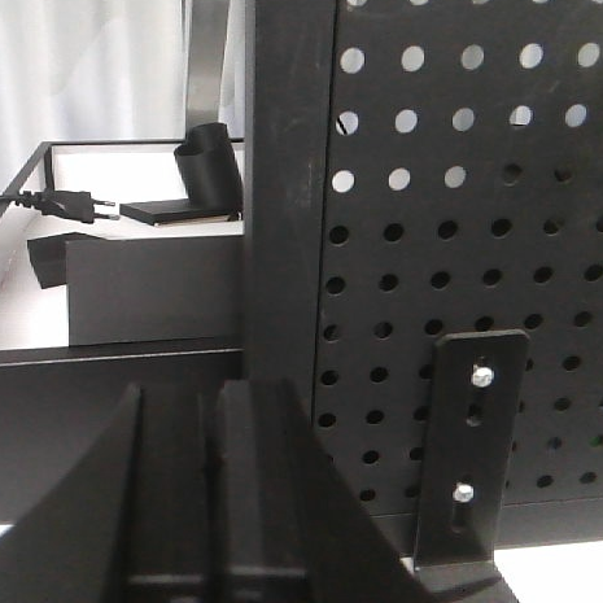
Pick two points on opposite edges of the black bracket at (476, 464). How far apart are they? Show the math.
Actual span: about 2.9 cm
Endpoints: (422, 461), (507, 467)
Apparent span = sqrt((507 - 422)^2 + (467 - 461)^2) = 85 px
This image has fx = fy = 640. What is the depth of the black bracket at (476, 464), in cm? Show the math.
Depth = focal length * actual span / apparent span = 640 * 2.9 / 85 = 21.8 cm
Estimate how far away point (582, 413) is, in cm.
21.2
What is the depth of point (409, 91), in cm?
16.7
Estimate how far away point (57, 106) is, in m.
0.862
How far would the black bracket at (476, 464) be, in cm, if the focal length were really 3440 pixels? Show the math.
Depth = focal length * actual span / apparent span = 3440 * 2.9 / 85 = 117.4 cm
